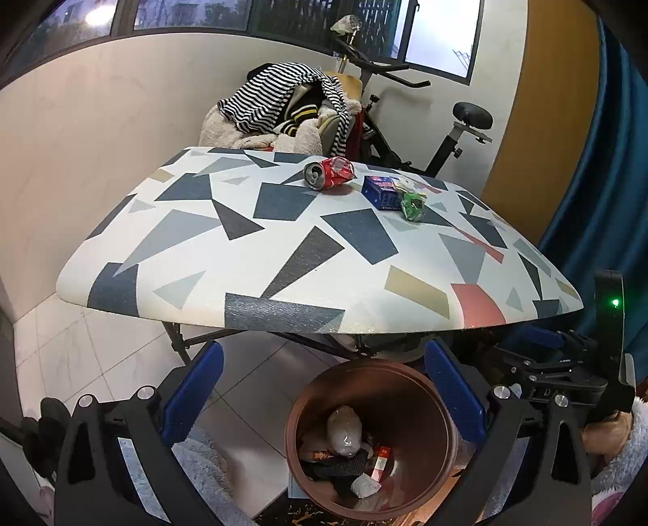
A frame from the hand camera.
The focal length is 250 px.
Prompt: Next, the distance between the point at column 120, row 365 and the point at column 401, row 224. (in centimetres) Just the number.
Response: 87.3

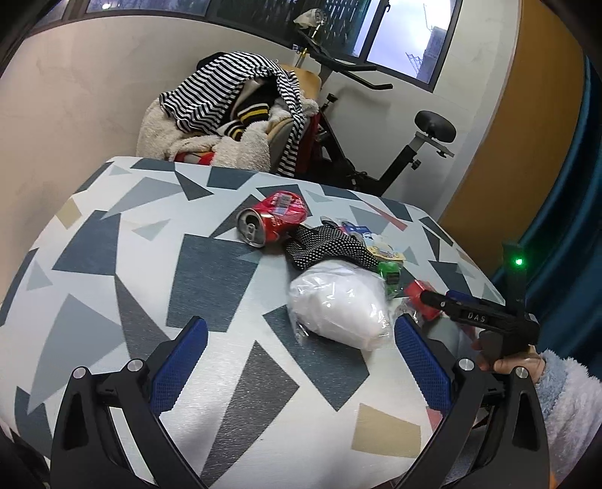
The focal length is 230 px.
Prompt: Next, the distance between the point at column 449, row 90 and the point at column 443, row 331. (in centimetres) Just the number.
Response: 126.7

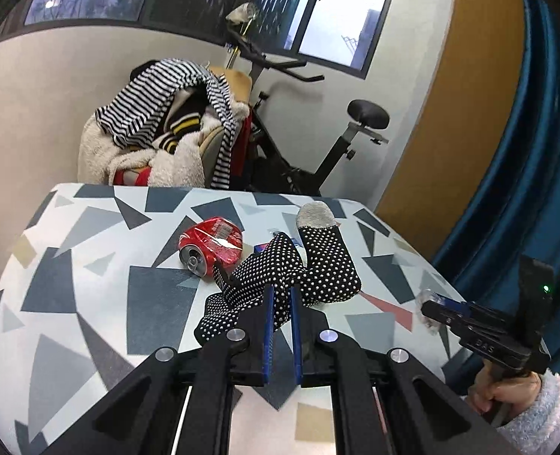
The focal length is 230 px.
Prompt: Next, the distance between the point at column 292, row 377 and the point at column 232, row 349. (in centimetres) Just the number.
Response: 22.0

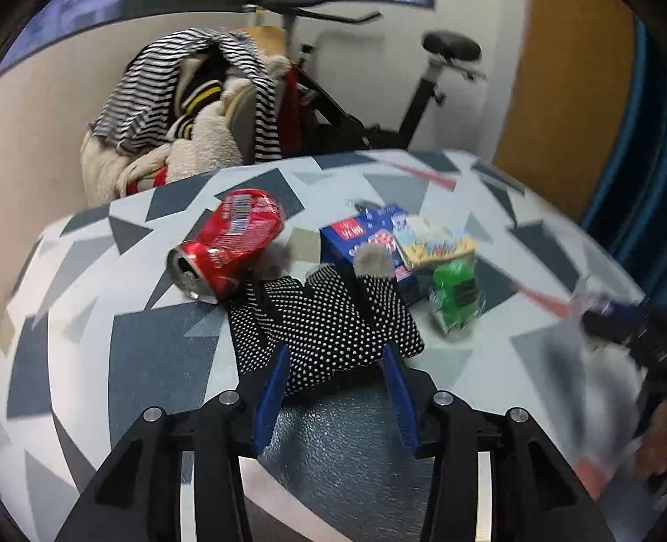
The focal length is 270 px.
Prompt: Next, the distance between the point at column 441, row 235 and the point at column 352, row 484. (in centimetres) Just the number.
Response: 18.6

